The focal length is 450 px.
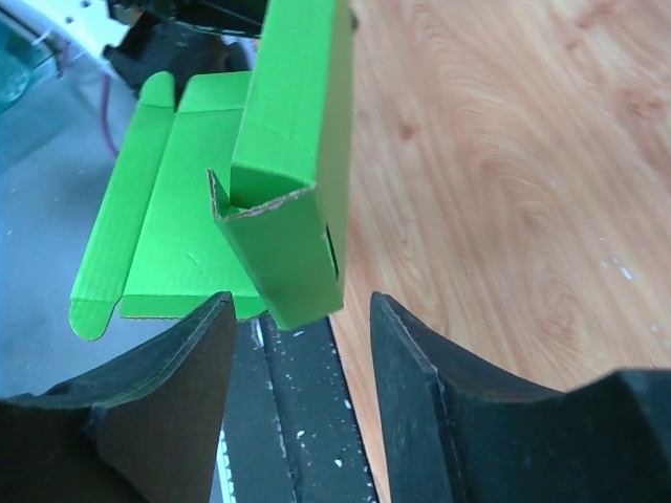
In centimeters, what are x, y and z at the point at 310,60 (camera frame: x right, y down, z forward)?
(-0.8, -5.7, 13.3)

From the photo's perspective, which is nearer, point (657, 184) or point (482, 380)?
point (482, 380)

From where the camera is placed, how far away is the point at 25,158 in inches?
23.71

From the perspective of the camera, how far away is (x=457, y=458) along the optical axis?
64 millimetres

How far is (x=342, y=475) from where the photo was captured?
34.2 cm

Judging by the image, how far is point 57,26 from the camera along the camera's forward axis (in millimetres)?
334

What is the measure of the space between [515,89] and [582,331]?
0.196 m

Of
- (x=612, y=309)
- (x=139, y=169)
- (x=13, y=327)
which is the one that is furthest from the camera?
(x=13, y=327)

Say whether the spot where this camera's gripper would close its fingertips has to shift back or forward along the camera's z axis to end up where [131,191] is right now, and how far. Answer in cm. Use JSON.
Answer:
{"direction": "forward", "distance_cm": 7.2}

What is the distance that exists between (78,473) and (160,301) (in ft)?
0.487

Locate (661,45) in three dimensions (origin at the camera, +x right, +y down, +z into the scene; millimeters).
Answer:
(237, -151, 344)

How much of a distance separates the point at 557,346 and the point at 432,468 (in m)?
0.277

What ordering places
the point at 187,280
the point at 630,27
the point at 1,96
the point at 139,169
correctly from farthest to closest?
the point at 1,96 → the point at 630,27 → the point at 139,169 → the point at 187,280

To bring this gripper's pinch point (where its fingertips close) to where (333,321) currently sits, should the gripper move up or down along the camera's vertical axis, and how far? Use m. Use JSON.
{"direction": "down", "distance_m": 0.041}

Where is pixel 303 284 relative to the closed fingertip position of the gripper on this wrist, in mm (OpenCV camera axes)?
(6, -6, 4)

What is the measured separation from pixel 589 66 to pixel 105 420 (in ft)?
1.351

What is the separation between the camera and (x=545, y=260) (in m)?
0.334

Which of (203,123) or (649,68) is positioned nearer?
(203,123)

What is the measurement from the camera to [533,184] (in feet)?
1.150

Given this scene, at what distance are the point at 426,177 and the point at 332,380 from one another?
0.185 metres

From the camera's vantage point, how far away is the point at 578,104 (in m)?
0.354

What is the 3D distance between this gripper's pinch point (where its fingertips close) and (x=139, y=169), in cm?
13.1

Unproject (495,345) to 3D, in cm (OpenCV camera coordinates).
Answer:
(11.3, 6.7, 33.1)

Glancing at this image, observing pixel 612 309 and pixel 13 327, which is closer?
pixel 612 309

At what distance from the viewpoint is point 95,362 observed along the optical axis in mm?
458

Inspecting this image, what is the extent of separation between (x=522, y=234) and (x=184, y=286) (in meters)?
0.255

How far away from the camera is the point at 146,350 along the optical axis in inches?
3.65
